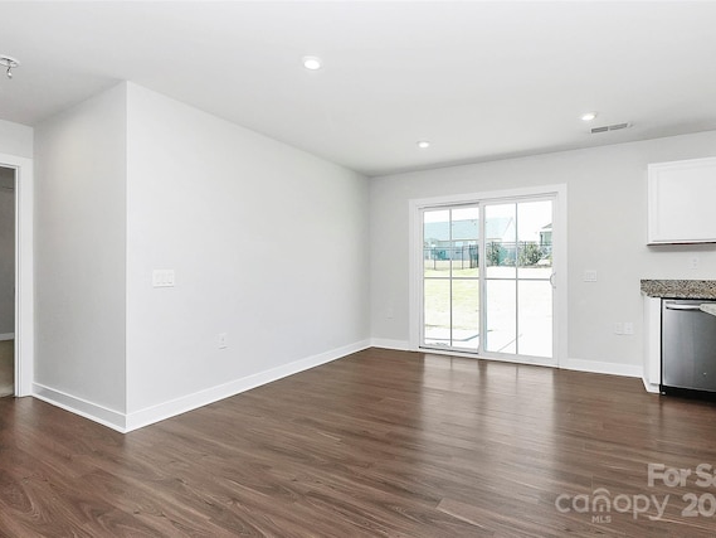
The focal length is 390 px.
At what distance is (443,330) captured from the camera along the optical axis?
210 inches

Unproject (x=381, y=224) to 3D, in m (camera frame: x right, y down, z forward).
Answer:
(0.37, -0.66, 5.74)

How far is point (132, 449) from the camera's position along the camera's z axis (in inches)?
101

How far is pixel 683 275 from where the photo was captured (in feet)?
12.5

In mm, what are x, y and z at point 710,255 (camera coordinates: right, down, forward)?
(3513, -138, 3683)

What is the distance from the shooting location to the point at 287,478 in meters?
2.17

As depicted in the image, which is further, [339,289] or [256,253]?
[339,289]

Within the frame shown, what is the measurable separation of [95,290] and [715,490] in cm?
419

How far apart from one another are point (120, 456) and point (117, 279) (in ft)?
3.98

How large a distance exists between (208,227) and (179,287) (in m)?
0.58

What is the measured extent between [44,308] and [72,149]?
1456mm

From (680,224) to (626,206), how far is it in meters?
0.59

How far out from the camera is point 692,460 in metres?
2.22

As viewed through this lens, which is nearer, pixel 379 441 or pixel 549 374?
pixel 379 441

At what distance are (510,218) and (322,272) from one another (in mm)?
2465

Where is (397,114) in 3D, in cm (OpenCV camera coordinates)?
(35, -137, 339)

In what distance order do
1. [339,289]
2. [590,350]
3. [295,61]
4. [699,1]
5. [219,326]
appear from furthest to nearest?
[339,289], [590,350], [219,326], [295,61], [699,1]

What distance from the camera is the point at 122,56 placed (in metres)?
2.54

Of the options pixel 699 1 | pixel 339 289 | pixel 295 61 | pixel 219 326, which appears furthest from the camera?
pixel 339 289

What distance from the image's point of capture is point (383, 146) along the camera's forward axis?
14.2 feet

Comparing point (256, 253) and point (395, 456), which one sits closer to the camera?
point (395, 456)

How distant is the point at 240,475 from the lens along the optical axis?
2.22 metres

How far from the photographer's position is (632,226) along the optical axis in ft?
13.3
